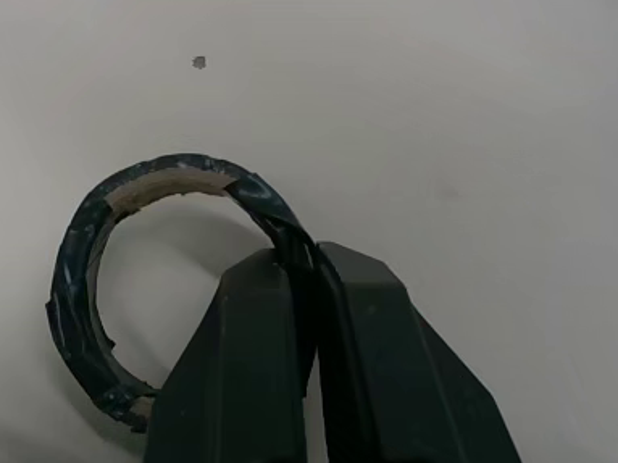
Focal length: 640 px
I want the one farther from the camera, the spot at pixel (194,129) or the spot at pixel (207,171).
The spot at pixel (194,129)

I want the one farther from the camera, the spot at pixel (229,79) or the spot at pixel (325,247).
The spot at pixel (229,79)

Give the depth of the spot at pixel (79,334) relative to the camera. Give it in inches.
4 inches

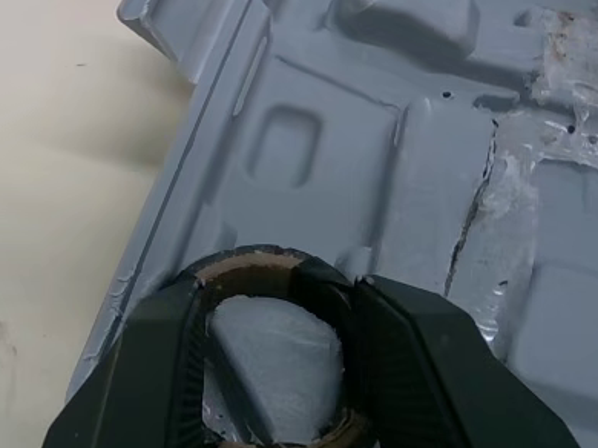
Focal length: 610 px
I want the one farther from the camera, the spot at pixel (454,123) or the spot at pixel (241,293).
The spot at pixel (454,123)

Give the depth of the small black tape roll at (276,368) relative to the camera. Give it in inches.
4 inches

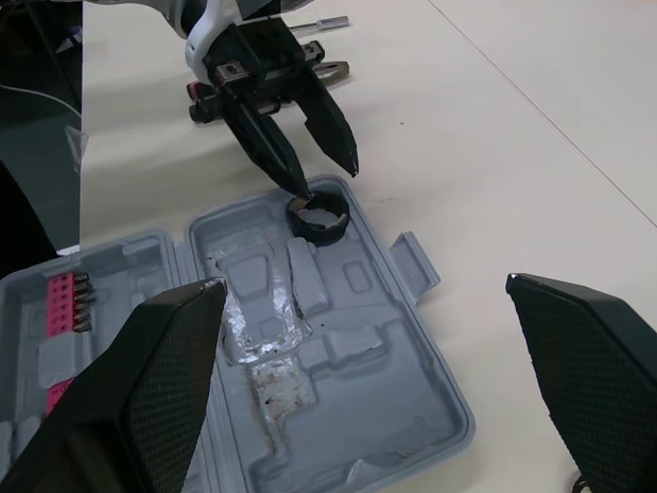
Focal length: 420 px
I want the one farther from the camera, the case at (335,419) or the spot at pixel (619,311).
The case at (335,419)

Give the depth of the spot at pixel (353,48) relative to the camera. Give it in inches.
18 inches

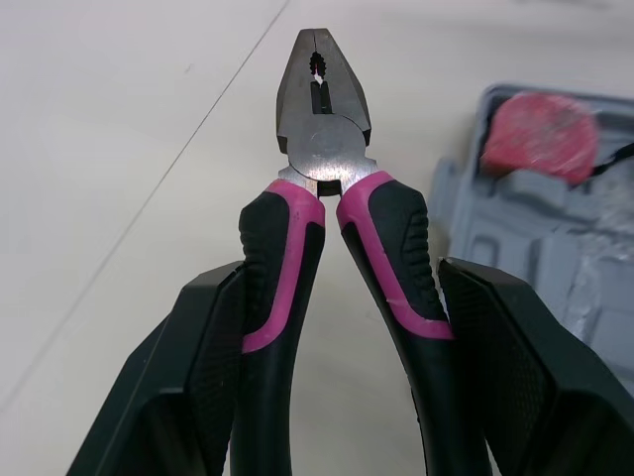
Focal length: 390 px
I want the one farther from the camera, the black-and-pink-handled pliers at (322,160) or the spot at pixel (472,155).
The spot at pixel (472,155)

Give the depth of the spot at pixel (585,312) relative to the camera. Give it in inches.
7 inches

